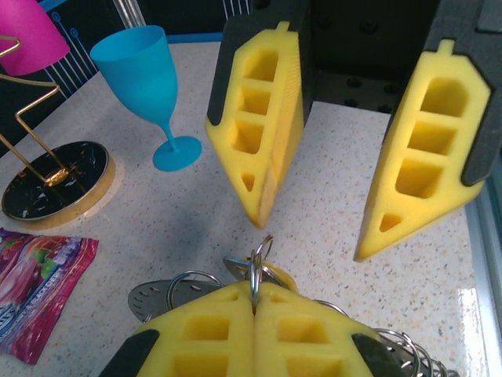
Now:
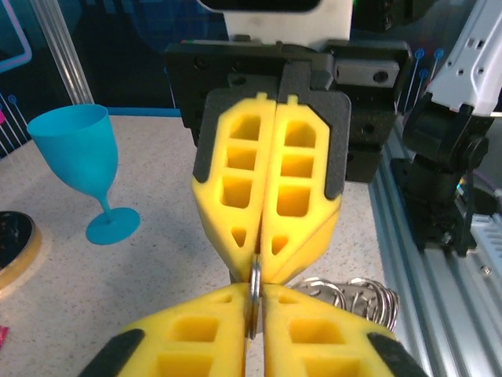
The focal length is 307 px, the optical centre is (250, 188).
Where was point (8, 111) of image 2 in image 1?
[71, 45]
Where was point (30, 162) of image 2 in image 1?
[97, 95]
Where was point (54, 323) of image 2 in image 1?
[134, 239]
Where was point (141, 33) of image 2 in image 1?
out of view
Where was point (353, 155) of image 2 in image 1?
moved
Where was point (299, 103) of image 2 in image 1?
moved
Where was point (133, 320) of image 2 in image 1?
[202, 240]
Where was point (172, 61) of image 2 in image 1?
moved
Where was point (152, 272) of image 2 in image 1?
[216, 197]
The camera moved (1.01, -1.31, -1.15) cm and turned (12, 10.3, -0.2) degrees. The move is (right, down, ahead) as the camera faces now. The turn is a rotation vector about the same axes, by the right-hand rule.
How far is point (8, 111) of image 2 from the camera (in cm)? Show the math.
In image 1: (71, 45)
Lens distortion: small
With the camera's turn undone = (71, 45) rotated by (-12, -10.3, 0.2) degrees = (6, 104)
Parallax in y = 104 - 111 = -7 px, too small to triangulate
Depth ≈ 62.7 cm
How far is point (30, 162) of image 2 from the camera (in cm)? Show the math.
In image 1: (97, 95)
Lens distortion: small
With the camera's turn undone = (97, 95) rotated by (-12, -10.3, 0.2) degrees = (29, 155)
Parallax in y = 155 - 162 = -7 px, too small to triangulate
Depth ≈ 59.1 cm
